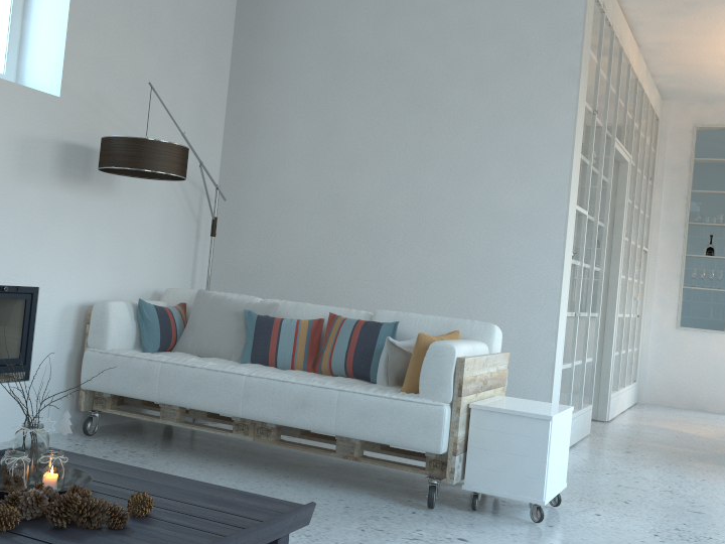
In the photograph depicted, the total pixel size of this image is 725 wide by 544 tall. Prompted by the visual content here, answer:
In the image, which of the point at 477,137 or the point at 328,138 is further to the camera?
the point at 328,138

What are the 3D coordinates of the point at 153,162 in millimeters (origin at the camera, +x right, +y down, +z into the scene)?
(-1078, -564, 4551)

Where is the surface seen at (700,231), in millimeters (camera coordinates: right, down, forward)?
(3544, -431, 9550)

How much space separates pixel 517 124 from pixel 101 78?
101 inches

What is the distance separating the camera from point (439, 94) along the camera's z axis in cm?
591

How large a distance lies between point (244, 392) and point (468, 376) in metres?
1.12

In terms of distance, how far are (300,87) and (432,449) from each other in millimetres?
3205

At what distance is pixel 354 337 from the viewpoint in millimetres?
4760

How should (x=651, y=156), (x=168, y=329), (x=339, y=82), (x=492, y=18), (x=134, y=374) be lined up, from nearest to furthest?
(x=134, y=374)
(x=168, y=329)
(x=492, y=18)
(x=339, y=82)
(x=651, y=156)

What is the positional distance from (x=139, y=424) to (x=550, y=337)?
2.57m

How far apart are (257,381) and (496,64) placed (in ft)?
8.82

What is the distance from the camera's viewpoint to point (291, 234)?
631cm

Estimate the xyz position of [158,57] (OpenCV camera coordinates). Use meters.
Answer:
(-1.26, -1.32, 5.44)

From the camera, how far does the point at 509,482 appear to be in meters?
4.07

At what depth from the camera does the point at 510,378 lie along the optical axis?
222 inches

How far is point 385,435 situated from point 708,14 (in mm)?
4486

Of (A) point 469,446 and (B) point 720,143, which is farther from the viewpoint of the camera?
(B) point 720,143

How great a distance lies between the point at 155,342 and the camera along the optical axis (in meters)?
5.02

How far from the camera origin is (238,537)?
105 inches

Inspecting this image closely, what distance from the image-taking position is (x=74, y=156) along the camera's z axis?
483 cm

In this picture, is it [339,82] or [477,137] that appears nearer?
[477,137]

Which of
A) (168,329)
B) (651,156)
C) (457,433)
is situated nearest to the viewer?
(457,433)

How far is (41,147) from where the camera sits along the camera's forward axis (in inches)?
181
